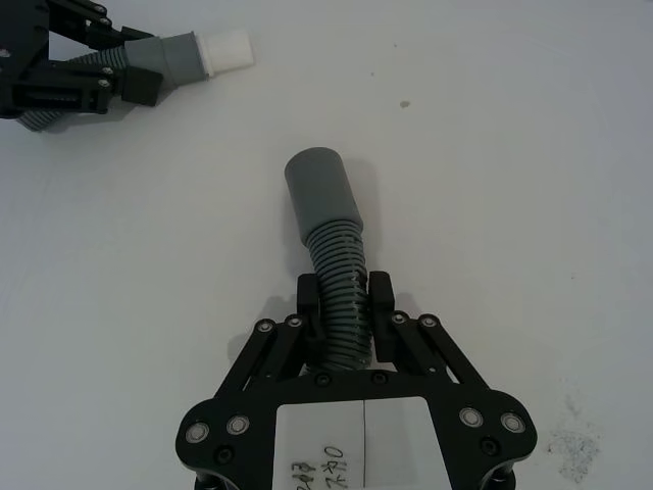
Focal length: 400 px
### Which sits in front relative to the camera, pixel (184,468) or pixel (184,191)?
pixel (184,468)

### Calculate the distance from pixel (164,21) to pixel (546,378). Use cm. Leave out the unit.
27.0

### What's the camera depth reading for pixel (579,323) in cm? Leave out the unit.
16.1

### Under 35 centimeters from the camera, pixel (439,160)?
Yep

